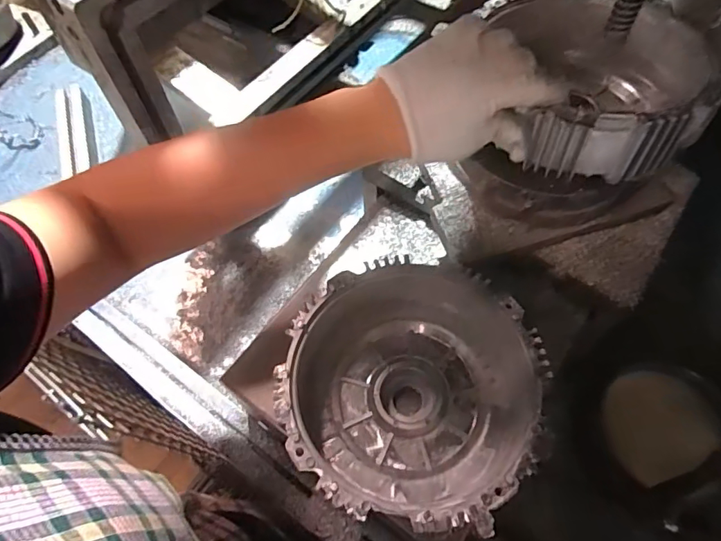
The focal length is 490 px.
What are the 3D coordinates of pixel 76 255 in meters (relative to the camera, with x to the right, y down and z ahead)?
(-0.181, -0.009, 0.315)

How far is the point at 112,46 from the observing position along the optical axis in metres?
0.450

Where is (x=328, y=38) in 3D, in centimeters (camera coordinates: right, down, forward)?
(-4.6, -33.8, 71.4)

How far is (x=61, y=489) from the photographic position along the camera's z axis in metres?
0.243

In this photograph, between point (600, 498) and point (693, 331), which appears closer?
point (600, 498)

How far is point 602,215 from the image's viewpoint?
1.491 ft

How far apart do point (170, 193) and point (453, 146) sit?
7.82 inches

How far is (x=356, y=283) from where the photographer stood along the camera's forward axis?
15.98 inches

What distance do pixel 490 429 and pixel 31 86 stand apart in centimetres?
95.8

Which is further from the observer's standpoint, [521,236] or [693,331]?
[693,331]

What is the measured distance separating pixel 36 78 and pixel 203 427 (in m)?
0.749

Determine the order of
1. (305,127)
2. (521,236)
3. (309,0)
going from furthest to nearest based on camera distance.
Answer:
(309,0)
(521,236)
(305,127)

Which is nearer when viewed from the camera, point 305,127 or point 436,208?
point 305,127

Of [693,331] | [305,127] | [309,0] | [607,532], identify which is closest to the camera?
[305,127]

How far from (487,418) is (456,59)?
27.6cm

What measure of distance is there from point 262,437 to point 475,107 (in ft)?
1.342

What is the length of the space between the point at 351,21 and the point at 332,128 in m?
0.490

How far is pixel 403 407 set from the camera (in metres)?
0.437

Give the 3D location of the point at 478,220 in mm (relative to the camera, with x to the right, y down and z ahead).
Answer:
(110, -47, 459)

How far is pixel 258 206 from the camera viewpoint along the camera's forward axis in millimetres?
360

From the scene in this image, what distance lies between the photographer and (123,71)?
0.479 metres

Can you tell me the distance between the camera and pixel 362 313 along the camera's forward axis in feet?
1.458

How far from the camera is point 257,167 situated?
347 mm
